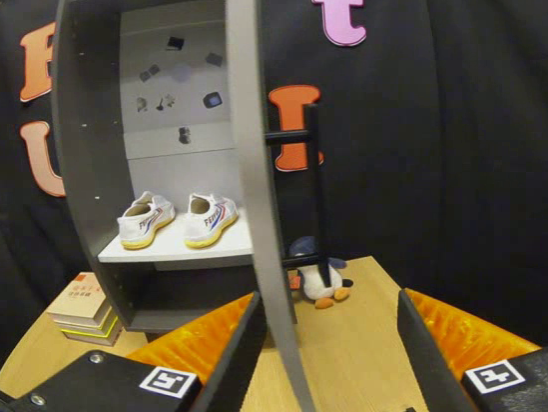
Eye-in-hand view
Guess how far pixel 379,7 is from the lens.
The depth is 0.820 meters.

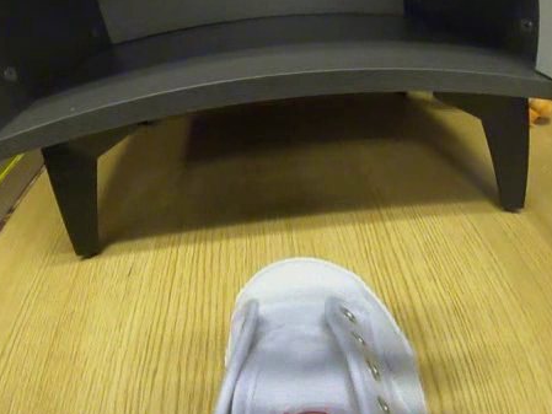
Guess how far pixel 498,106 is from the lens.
The depth is 0.226 meters.

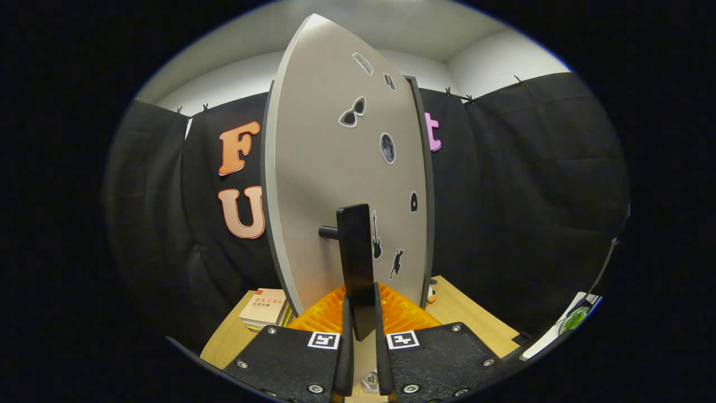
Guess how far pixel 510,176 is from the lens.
The depth is 0.741 meters.

